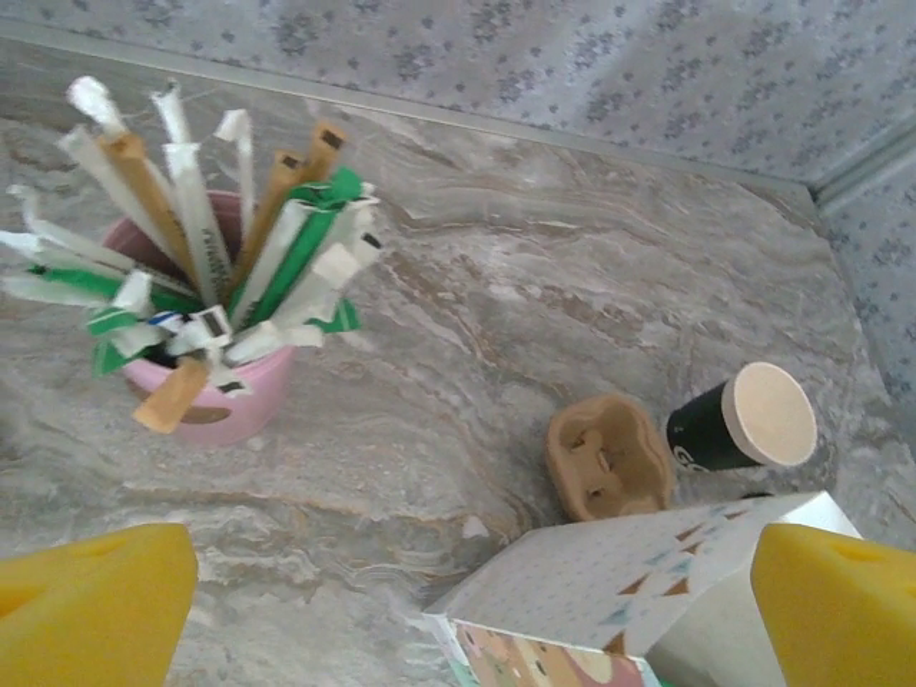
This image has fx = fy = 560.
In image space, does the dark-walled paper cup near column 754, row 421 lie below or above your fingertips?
Above.
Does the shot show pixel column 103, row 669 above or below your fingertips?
Below.
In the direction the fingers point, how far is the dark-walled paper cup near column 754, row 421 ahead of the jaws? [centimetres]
31.2 cm.
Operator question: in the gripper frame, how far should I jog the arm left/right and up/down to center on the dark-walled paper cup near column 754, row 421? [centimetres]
22.8 cm to the right, 17.7 cm down.
